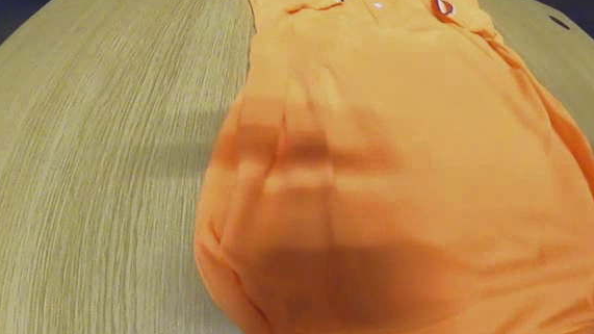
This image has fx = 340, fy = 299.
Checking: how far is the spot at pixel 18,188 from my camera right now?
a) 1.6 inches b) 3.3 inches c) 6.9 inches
c)
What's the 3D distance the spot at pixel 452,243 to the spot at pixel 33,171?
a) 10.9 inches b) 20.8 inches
a)
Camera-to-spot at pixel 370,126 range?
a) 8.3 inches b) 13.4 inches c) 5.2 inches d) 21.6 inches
a)
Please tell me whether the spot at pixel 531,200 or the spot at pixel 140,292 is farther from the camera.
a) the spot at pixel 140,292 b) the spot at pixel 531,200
b)
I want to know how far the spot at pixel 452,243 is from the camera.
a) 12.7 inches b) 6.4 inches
b)
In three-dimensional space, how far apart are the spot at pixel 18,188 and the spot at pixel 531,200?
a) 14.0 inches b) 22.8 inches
a)
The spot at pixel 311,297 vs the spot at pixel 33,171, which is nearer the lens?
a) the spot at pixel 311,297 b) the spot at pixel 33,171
a)
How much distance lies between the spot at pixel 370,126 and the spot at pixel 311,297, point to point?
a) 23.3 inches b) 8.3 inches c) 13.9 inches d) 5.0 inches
d)
